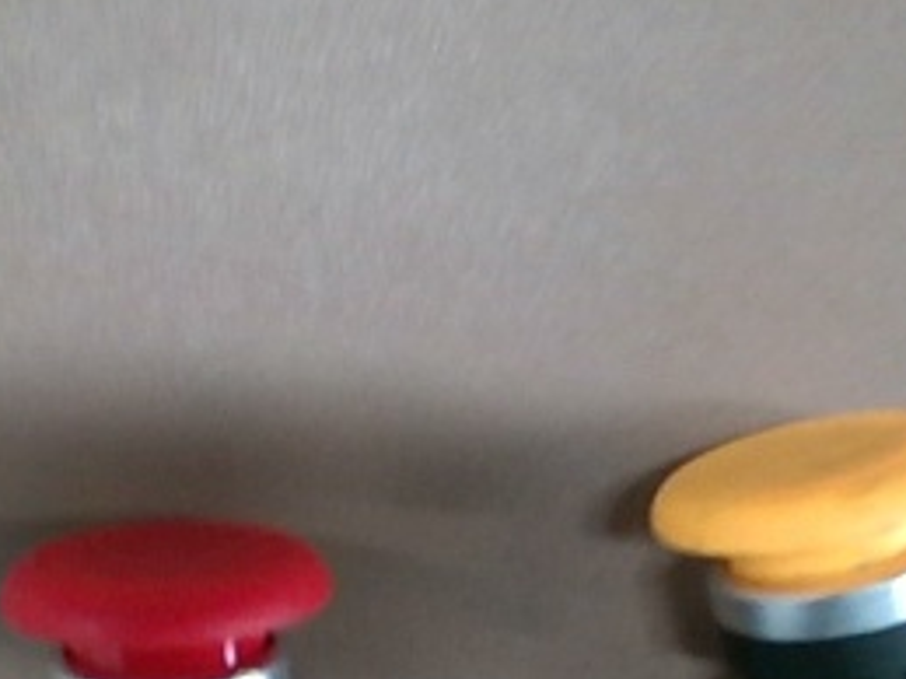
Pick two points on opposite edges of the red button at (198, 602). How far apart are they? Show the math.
True size ≈ 3.8 cm
Edges: (1, 602), (327, 602)
Size in pixels = 327 − 1 = 326 px
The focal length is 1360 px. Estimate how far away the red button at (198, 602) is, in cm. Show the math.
Depth = focal length × true size / size in pixels = 1360 × 3.8 / 326 = 15.9 cm
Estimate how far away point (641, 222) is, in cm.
17.4
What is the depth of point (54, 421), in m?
0.177
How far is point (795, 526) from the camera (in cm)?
15.4
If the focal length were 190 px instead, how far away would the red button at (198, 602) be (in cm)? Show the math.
Depth = focal length × true size / size in pixels = 190 × 3.8 / 326 = 2.2 cm
